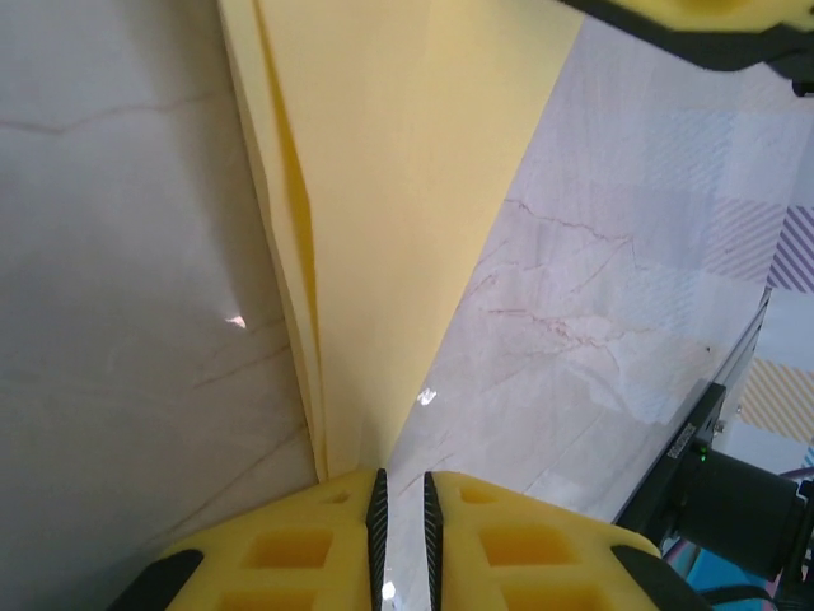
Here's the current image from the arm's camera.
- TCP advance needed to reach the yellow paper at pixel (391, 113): 1.1 cm
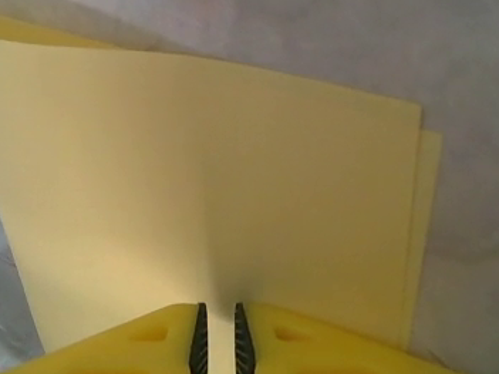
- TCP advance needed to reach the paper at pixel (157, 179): 0.7 cm
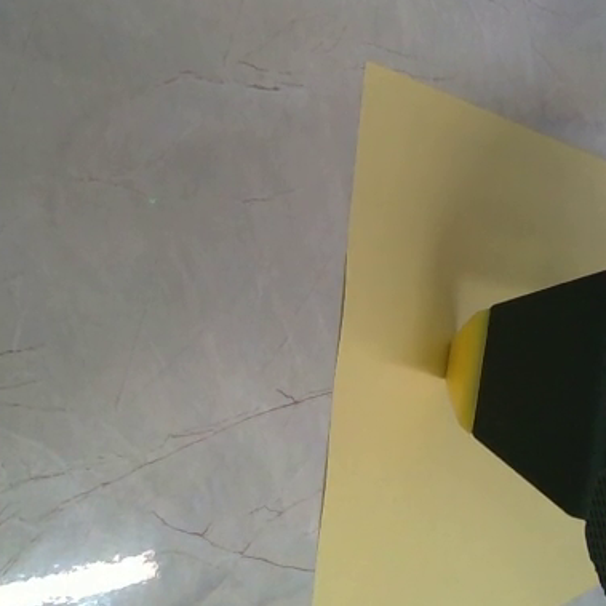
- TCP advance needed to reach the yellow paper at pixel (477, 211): 13.2 cm
